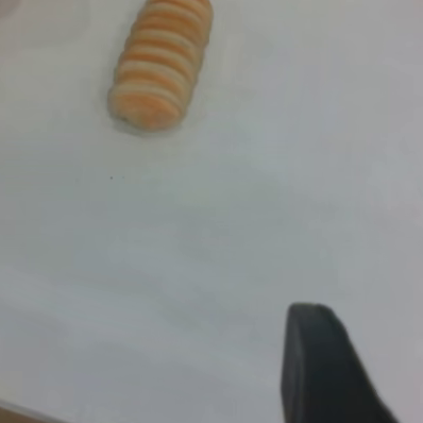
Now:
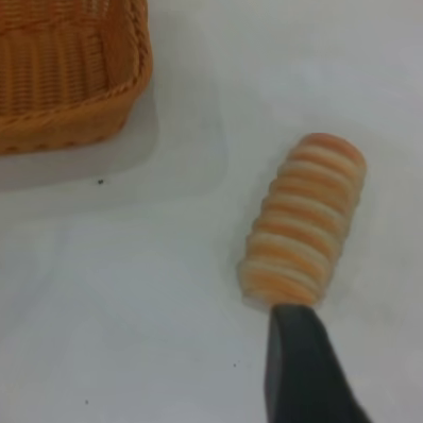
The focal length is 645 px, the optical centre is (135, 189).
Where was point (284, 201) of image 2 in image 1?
[146, 35]
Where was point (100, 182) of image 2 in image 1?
out of view
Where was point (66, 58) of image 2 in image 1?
out of view
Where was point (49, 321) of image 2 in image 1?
out of view
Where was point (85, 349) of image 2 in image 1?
out of view
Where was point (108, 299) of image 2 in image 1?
out of view
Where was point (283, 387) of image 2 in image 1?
on the gripper
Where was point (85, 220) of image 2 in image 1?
out of view
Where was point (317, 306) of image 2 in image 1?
[180, 121]
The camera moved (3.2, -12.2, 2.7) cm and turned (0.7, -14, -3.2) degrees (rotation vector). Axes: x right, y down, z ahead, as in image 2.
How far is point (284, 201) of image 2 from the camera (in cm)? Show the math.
In image 1: (146, 35)
Lens distortion: small
Without the rotation = (146, 35) rotated by (-0.7, 14, 3.2) degrees = (316, 43)
Parallax in y = 43 - 201 = -158 px
Pixels from centre = 43 - 189 = -146 px
Depth = (focal length · move down - pixels from centre · move ahead) / parallax = (645 · (-12.2) - (-146) · 2.7) / (-158) = (-7869 - (-394.2)) / (-158) = -7474.8 / (-158) = 47.3 cm
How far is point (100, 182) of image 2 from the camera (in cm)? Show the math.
In image 1: out of view, so can't triangulate
Depth by eye ≈ 53.3 cm
